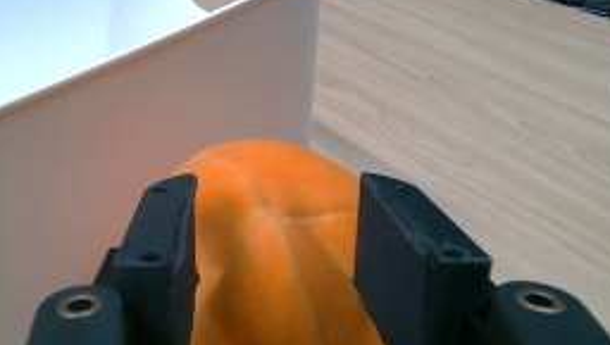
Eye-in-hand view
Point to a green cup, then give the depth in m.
not visible

Is a white tub visible? Answer yes or no.
yes

